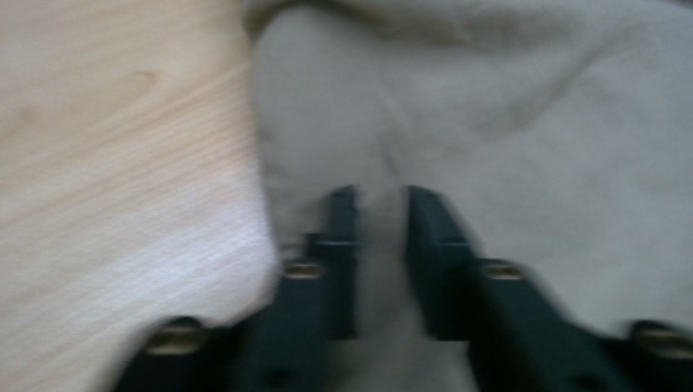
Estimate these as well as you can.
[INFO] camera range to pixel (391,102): 12.3 cm.
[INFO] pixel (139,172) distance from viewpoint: 11.9 cm.
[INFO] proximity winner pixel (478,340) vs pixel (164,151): Pixel (478,340).
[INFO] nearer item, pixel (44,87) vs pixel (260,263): Pixel (260,263).
